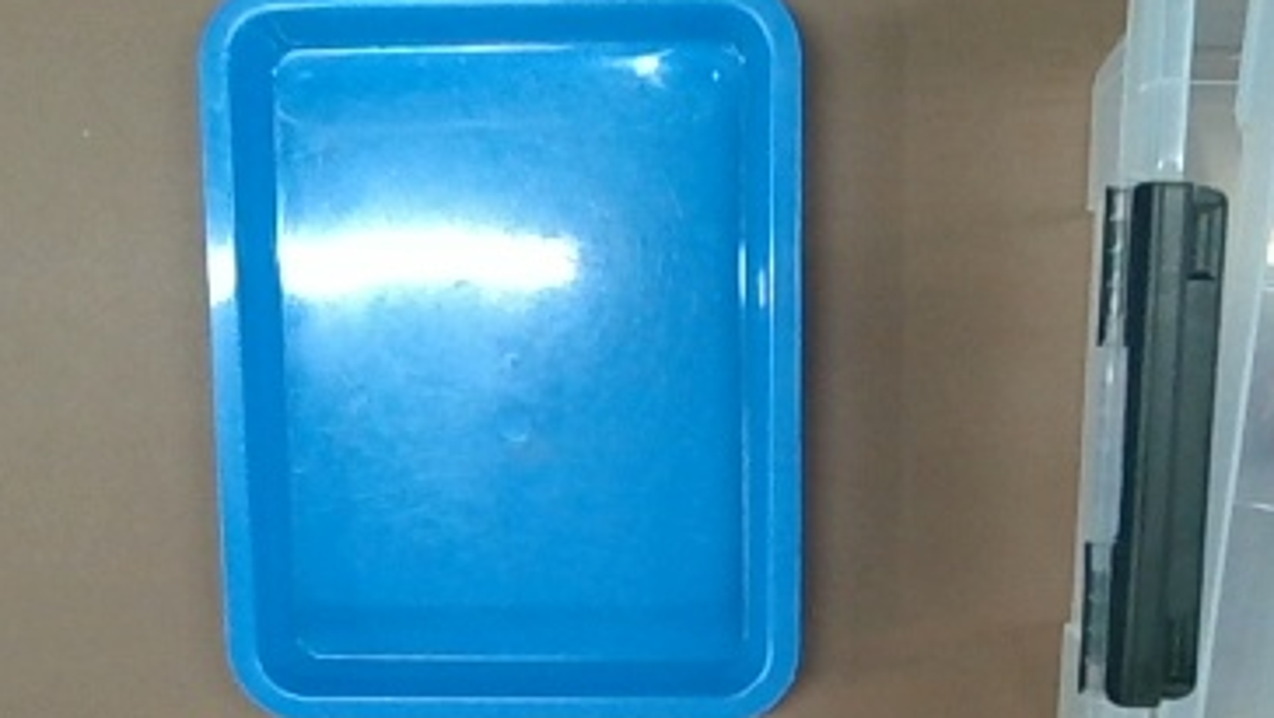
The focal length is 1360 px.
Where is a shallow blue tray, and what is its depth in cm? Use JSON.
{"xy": [502, 201], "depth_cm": 62.1}
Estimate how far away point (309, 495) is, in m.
0.643
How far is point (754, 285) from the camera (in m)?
0.613
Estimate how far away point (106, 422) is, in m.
0.641
